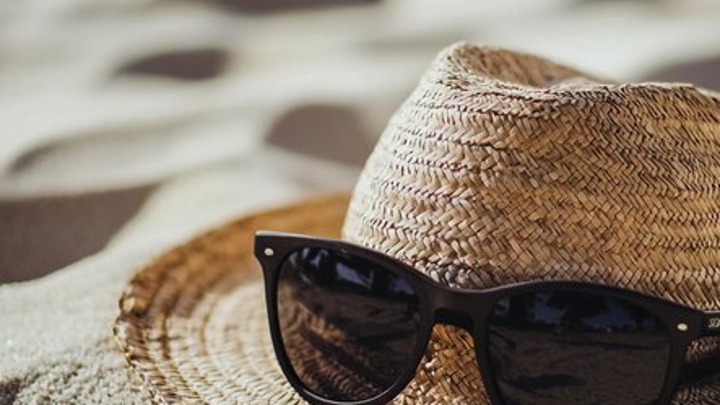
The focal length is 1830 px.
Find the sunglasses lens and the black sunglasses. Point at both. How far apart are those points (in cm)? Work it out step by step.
Sunglasses lens: at (579, 368), depth ≈ 61.4 cm
Black sunglasses: at (519, 344), depth ≈ 61.1 cm
Offset across the image ≈ 2.2 cm
Depth offset = 61.4 − 61.1 = 0.3 cm
Distance = √(offset across the image² + depth offset²) = √(2.2² + 0.3²) = 2.2 cm
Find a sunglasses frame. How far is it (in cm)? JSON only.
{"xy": [478, 319], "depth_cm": 61.2}
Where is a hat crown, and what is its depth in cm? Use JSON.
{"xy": [571, 184], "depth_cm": 62.2}
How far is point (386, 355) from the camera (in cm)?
63.5
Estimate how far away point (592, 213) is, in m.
0.622
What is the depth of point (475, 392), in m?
0.635
